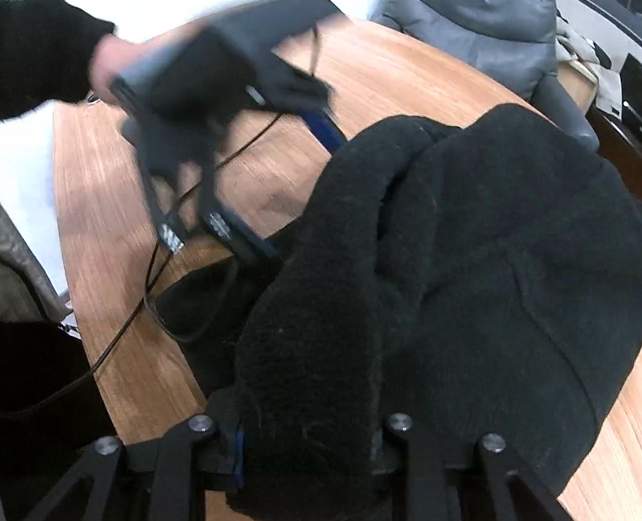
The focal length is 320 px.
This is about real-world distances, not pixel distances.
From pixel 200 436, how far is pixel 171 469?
0.60 inches

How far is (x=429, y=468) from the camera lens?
2.43 inches

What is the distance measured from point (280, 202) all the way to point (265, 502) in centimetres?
28.0

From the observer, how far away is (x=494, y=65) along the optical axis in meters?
0.873

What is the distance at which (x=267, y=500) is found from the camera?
72 millimetres

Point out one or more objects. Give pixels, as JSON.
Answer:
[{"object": "thin black cable", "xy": [147, 299]}, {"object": "black fleece garment", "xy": [487, 290]}, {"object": "wooden tabletop", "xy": [390, 84]}, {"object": "grey armchair", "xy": [478, 18]}]

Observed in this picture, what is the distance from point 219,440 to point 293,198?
27.1 cm

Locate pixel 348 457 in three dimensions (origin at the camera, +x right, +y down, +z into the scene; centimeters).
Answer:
(0.8, 5.2, 7.3)

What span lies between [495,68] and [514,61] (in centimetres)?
9.0

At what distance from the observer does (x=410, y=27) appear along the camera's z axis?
0.902 m

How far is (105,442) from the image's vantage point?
6.4 cm

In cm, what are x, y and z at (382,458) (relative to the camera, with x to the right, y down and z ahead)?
(1.7, 5.2, 7.3)

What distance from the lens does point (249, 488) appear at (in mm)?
72

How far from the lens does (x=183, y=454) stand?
0.066m

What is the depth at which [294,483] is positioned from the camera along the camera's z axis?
0.072 metres
